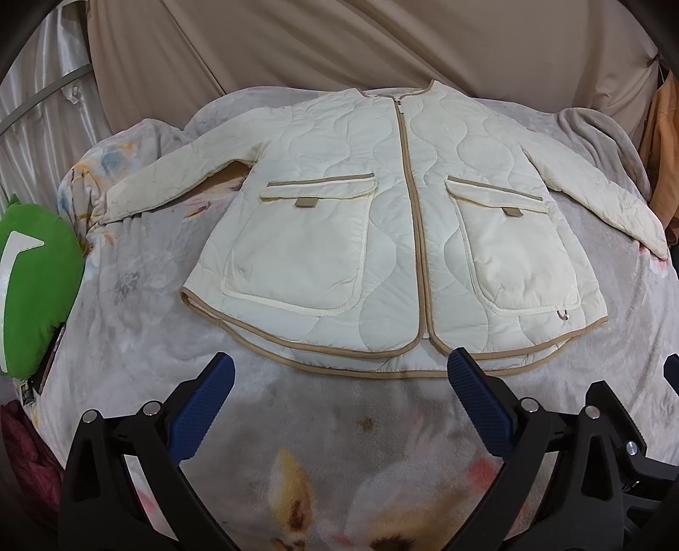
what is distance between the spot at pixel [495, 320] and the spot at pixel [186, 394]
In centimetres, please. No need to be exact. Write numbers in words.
Twenty-four centimetres.
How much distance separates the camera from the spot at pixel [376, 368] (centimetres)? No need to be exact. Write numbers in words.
Twenty-one centimetres.
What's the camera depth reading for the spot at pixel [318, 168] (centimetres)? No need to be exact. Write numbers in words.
Thirty-seven centimetres.
